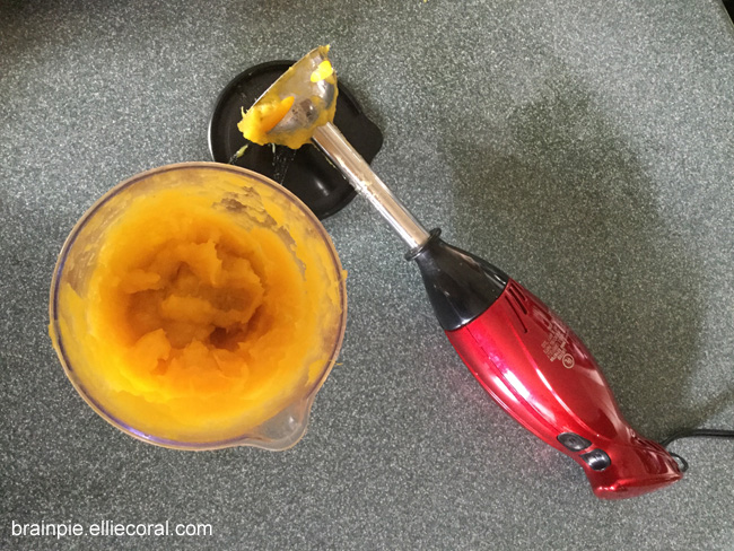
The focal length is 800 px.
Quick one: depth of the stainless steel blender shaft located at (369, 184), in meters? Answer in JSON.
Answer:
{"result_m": 0.529}
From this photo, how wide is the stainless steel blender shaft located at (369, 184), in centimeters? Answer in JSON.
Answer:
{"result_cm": 1.6}
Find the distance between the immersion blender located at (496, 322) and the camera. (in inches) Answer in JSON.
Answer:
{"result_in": 20.7}
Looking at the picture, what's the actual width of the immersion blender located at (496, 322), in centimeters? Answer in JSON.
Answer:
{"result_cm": 6.0}
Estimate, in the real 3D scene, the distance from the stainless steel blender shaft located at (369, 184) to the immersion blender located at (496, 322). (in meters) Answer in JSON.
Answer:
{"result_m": 0.123}
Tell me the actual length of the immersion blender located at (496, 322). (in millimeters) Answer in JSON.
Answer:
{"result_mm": 366}
